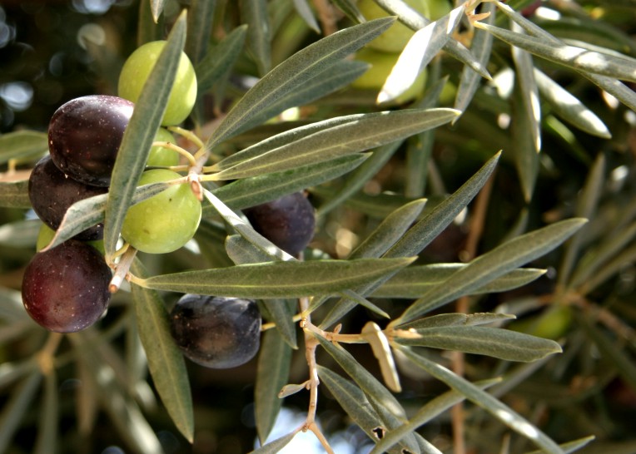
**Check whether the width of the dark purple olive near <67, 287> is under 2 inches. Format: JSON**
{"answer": true}

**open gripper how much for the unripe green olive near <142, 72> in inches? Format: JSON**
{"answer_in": 0.7}

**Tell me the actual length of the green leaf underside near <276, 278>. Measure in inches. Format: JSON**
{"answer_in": 2.1}

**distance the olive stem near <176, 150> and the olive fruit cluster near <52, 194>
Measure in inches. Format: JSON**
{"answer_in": 1.1}

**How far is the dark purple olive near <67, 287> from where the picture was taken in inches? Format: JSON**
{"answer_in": 8.9}

